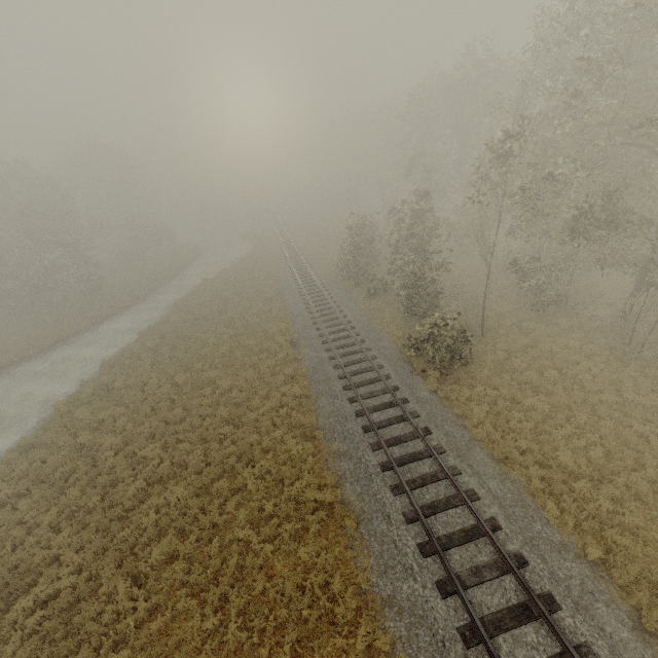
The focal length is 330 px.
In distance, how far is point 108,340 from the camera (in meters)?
28.1

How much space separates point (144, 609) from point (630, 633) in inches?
484

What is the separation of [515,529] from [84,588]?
1303 centimetres

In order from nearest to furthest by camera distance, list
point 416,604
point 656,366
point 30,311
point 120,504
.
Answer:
point 416,604 < point 120,504 < point 656,366 < point 30,311

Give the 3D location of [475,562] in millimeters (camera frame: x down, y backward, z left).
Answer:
(6282, -8836, -3935)

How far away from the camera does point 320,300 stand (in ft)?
87.6

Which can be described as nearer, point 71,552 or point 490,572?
point 490,572

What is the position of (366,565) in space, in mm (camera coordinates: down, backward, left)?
(6759, -9383, -1070)

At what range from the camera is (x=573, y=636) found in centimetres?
730

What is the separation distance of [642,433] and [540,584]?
7857mm

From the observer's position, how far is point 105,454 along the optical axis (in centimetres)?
1493

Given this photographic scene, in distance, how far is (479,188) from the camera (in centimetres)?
1588

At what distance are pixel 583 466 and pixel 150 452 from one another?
55.2 feet

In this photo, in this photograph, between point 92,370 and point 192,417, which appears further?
point 92,370

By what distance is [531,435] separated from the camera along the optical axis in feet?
41.7

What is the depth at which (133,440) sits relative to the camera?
15828 mm

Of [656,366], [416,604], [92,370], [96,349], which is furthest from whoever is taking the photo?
[96,349]

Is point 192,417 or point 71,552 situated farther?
point 192,417

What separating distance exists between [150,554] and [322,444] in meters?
6.89

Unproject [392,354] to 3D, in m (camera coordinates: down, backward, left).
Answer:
(1.43, -18.66, -3.59)

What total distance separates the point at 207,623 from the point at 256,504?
3476 millimetres

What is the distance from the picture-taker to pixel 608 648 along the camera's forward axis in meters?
7.11
